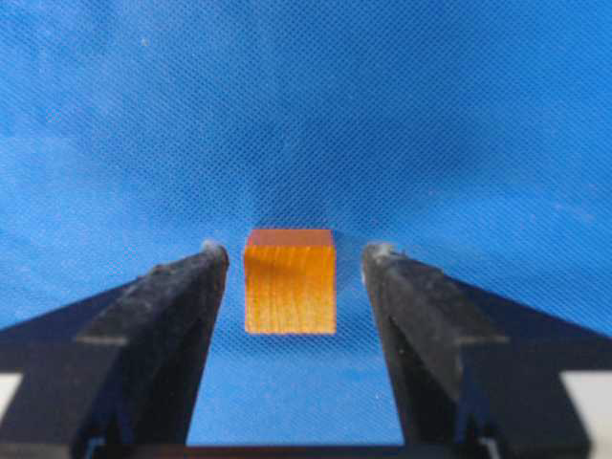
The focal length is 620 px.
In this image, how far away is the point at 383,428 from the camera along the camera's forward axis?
20.8cm

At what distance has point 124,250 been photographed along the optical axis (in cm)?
19.5

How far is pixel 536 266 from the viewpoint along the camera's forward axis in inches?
7.74

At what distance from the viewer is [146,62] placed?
0.184 meters

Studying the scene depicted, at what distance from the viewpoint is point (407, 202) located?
19.3cm

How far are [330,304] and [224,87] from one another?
0.072 m

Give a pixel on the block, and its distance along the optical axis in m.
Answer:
(290,281), 0.166 m

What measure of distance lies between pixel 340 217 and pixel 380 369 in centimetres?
5.2

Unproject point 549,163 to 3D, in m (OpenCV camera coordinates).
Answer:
(0.076, -0.023, 0.190)

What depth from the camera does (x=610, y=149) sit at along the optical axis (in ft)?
0.620

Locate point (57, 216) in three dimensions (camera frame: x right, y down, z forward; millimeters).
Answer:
(-76, -7, 193)

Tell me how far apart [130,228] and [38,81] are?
0.051 meters

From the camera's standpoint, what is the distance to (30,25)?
18.2 cm

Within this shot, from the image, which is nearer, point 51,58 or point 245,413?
point 51,58

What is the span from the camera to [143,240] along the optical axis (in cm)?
19.5

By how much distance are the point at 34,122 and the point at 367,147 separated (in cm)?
10.1
